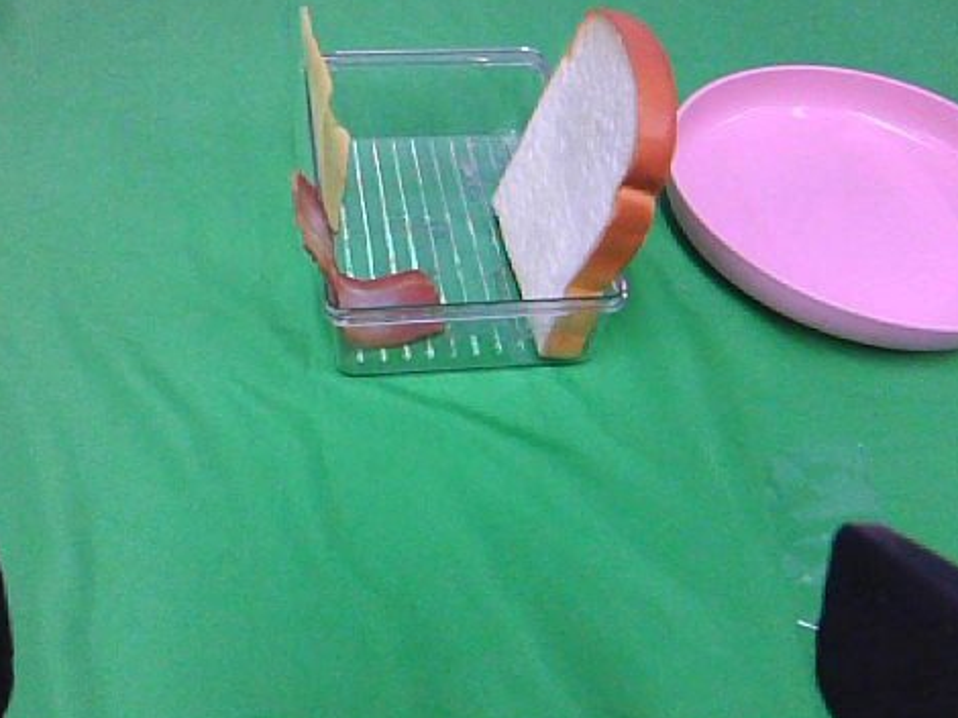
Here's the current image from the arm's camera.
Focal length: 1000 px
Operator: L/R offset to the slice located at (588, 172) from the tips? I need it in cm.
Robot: right: 7.9
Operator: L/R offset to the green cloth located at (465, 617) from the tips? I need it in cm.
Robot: right: 2.3
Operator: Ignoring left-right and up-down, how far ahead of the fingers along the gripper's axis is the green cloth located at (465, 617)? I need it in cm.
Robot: 22.3
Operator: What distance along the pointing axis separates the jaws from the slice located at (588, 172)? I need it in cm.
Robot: 32.5
